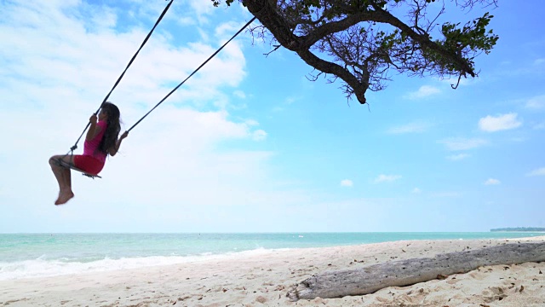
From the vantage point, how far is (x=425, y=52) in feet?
20.9

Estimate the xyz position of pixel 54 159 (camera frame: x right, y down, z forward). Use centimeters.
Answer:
(-243, 7, 436)

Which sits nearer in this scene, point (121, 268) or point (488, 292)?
point (488, 292)

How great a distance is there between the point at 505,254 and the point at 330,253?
4681 mm

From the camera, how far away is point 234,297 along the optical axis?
4.79m

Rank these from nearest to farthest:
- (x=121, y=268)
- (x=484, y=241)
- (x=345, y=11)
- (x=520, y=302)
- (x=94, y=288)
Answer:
(x=520, y=302) < (x=345, y=11) < (x=94, y=288) < (x=484, y=241) < (x=121, y=268)

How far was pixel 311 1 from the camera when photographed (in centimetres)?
546

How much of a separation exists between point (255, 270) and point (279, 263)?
3.02 ft

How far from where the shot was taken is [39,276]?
968 cm

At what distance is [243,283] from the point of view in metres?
5.67

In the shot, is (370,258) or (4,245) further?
(4,245)

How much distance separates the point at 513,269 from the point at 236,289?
3358mm

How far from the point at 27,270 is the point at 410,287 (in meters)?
11.3

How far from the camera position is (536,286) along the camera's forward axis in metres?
3.54

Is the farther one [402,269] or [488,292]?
[402,269]

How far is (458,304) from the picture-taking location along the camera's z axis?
129 inches

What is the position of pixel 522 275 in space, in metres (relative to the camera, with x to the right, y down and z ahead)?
(2.60, 1.27, 4.06)

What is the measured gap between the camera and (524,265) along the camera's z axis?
4.60 m

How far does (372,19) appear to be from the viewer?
4953 mm

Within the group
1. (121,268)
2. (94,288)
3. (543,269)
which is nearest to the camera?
(543,269)

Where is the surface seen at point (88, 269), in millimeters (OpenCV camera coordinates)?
(-5363, 3357, 11352)

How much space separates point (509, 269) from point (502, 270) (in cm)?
9

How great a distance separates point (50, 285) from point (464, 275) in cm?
742
